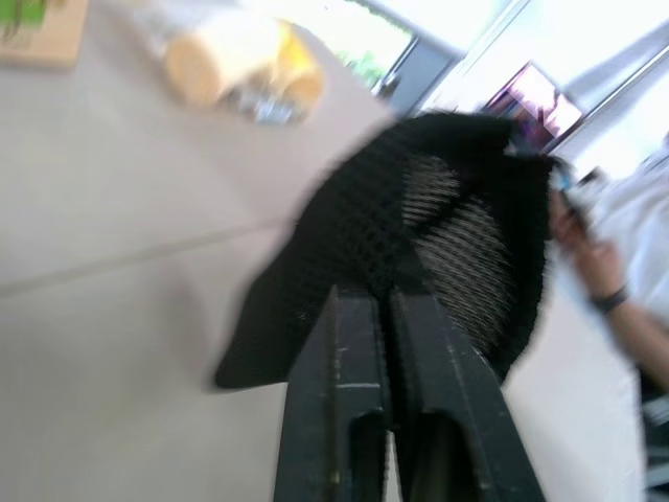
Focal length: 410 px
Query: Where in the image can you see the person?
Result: (617, 282)
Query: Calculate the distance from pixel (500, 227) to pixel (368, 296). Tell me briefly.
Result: Roughly 9.5 cm in a straight line.
